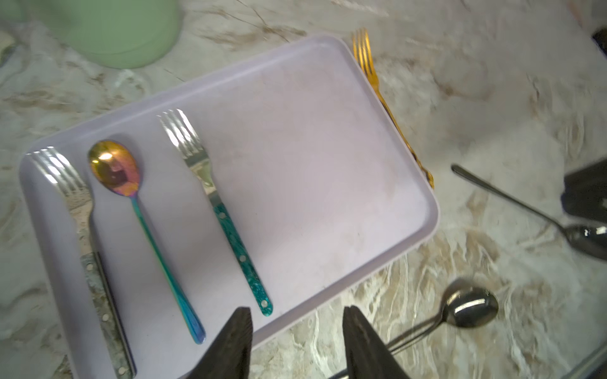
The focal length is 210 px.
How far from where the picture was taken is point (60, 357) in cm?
19.1

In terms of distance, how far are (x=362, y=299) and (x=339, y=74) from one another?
0.834 feet

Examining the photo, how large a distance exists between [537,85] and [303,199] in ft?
1.230

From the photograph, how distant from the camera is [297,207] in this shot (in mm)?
235

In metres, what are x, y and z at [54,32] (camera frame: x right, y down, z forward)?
(-0.238, -0.148, 0.205)

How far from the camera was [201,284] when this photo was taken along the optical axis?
211 mm

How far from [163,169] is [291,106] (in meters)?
0.158

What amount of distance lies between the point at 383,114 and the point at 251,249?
220 mm

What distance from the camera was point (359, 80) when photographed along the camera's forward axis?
27.4 cm

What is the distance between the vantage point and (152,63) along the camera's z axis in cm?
25.3

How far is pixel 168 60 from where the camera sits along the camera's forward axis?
0.840 ft

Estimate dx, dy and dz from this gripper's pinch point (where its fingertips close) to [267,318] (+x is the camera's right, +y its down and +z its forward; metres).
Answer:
(-0.033, 0.066, 0.116)

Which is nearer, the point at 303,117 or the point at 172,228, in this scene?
the point at 172,228

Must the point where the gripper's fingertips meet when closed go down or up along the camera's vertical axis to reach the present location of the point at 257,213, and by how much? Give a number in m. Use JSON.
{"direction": "up", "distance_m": 0.031}

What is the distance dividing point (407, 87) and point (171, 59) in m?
0.299

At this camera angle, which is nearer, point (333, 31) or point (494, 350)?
point (494, 350)

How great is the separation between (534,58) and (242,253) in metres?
0.479

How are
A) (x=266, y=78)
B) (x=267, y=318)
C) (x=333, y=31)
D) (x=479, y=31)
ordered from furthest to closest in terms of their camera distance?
(x=479, y=31), (x=333, y=31), (x=266, y=78), (x=267, y=318)

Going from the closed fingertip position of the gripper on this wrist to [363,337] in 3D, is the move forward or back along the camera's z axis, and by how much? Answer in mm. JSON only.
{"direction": "back", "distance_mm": 22}

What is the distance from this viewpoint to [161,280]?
20.8cm

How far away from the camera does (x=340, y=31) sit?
0.948 ft

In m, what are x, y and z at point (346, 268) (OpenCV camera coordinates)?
(0.050, 0.075, 0.228)

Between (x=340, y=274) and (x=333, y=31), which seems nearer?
(x=340, y=274)

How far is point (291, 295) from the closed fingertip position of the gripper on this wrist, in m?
0.131

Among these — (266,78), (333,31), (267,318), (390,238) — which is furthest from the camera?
(333,31)

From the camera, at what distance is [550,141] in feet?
0.941

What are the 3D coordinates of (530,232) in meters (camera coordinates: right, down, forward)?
(0.282, 0.044, 0.259)
